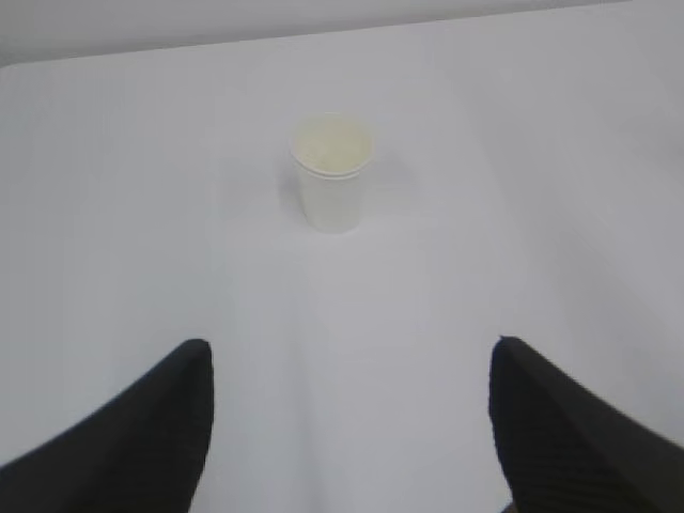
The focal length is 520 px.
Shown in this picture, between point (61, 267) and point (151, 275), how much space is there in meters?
0.077

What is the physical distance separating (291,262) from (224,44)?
1.124ft

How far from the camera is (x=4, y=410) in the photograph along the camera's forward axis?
375mm

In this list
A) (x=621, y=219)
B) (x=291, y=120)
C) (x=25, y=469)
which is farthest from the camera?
(x=291, y=120)

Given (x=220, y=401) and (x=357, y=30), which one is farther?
(x=357, y=30)

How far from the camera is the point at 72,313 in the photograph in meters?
0.423

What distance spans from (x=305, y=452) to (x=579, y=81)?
0.506m

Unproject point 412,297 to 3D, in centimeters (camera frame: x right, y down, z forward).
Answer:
(5.7, 4.8, 43.2)

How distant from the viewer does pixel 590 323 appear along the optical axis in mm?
417

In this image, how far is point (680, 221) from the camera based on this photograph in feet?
1.574

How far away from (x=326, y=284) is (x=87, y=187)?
256mm

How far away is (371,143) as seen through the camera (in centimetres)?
42.7

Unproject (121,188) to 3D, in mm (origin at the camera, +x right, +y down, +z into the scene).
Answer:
(-211, -49, 506)

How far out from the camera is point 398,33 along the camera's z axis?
0.667 meters

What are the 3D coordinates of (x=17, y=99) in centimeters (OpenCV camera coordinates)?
(-35.8, -15.4, 58.6)

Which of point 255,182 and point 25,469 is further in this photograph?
point 255,182

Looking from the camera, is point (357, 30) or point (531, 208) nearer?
point (531, 208)

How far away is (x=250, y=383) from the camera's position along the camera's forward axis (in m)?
0.387

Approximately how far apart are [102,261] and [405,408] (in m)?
0.282

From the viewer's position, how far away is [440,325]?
41.6 centimetres

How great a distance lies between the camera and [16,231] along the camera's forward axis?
474 mm

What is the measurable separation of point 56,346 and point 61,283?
2.32 inches

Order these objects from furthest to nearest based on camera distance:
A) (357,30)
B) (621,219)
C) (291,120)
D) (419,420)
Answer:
(357,30) → (291,120) → (621,219) → (419,420)
